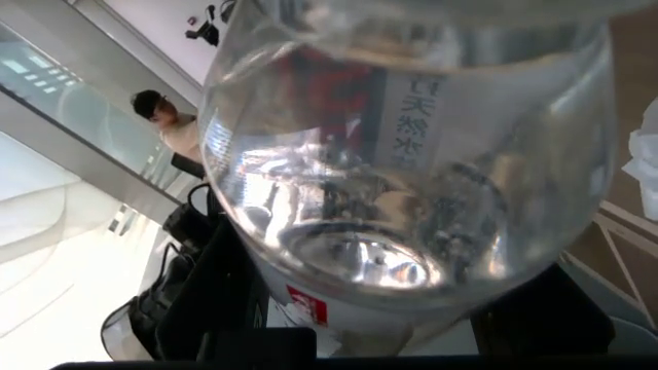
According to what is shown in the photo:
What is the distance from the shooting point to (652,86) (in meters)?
0.521
